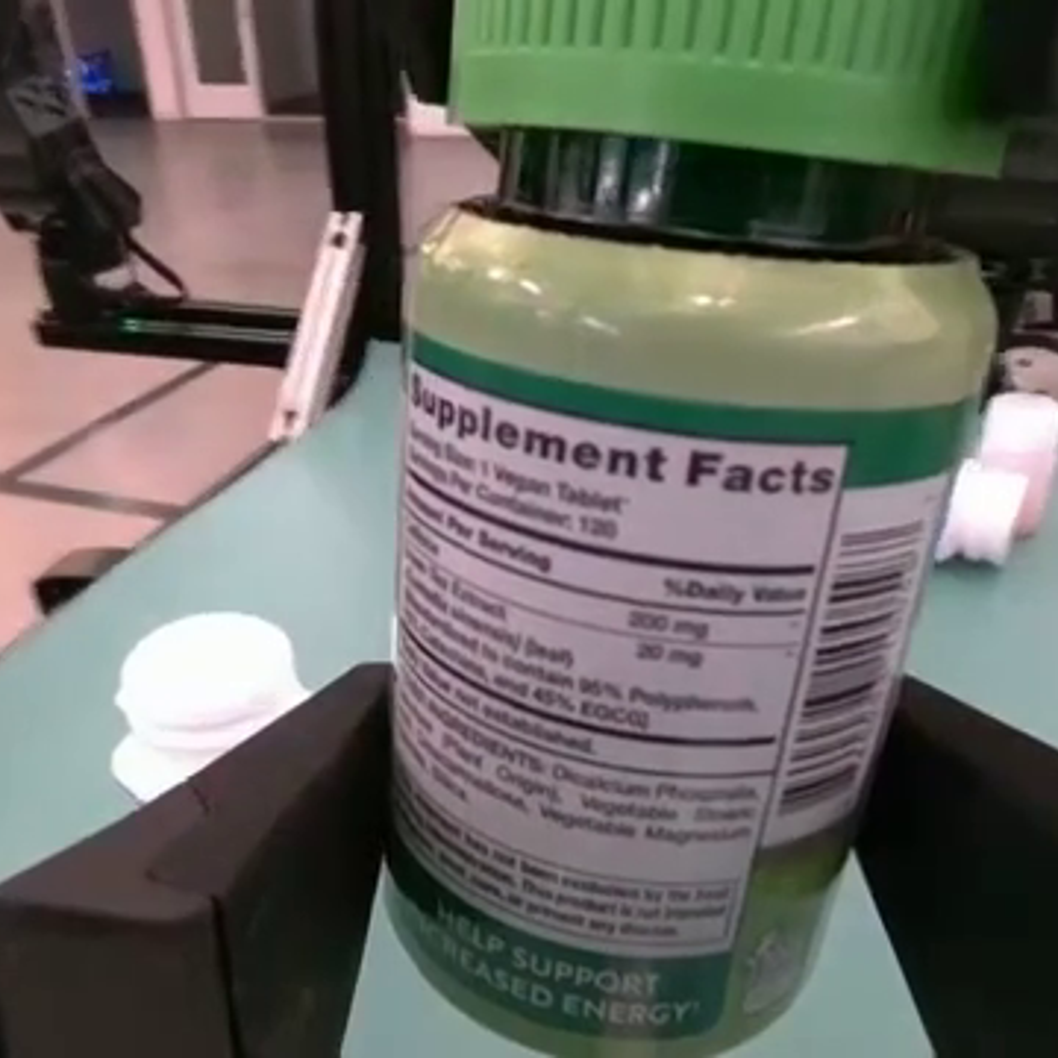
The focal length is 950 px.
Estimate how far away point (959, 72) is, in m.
0.062
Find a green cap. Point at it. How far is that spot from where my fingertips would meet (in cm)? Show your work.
Where the fingertips would meet: at (607, 695), depth ≈ 10.9 cm
Green cap: at (821, 77), depth ≈ 6.0 cm
Ahead = object depth − fingertip depth = 6.0 − 10.9 = -4.9 cm
Right of the fingertips ≈ 0.9 cm
Down from the fingertips ≈ -4.7 cm
Straight-line distance = √(ahead² + right² + down²) = √((-4.9)² + 0.9² + (-4.7)²) = 6.8 cm
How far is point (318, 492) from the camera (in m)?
0.481
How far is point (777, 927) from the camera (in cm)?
8.2
